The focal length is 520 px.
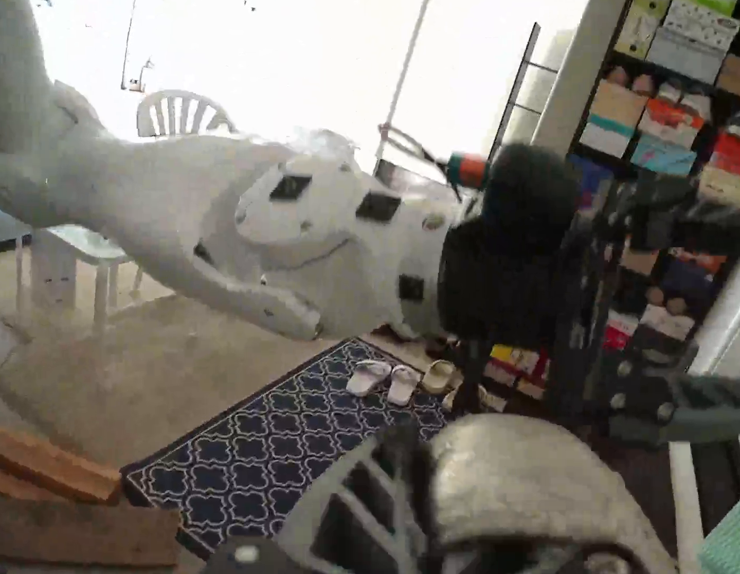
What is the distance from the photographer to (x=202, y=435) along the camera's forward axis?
1544 mm

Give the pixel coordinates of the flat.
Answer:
(521,473)

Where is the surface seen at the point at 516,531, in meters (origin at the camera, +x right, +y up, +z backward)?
(0.024, -0.041, -0.081)

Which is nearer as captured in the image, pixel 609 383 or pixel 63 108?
pixel 609 383

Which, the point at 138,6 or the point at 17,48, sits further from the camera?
the point at 138,6

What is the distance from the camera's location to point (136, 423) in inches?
59.41

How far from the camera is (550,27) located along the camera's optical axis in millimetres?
3906

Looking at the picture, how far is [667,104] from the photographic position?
159.8cm

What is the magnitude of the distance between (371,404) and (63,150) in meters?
1.62

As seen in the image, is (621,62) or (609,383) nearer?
(609,383)

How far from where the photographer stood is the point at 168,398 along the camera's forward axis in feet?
5.41

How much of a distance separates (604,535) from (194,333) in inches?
81.61

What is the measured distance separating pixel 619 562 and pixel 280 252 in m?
0.23

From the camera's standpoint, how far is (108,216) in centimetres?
35.4

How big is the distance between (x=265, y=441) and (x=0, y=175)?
1319 millimetres

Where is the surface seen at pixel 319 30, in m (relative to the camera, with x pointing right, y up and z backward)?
(-0.482, 2.364, -4.723)

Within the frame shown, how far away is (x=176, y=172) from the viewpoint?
33.3cm

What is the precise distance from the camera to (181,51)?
5.42 meters
